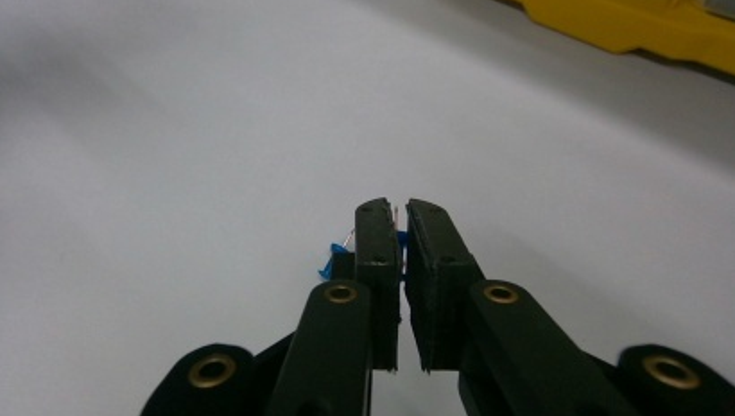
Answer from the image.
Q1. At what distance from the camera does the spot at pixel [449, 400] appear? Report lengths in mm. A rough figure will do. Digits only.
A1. 127

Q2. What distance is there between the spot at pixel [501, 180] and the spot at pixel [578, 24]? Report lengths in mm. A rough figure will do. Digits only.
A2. 107

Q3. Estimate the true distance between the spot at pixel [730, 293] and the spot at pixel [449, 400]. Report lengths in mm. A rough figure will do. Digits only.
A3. 107

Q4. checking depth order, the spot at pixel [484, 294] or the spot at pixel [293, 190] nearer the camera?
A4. spot at pixel [484, 294]

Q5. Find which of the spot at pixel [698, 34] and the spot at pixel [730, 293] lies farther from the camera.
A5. spot at pixel [698, 34]

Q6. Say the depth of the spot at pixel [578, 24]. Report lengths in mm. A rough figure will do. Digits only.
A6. 206

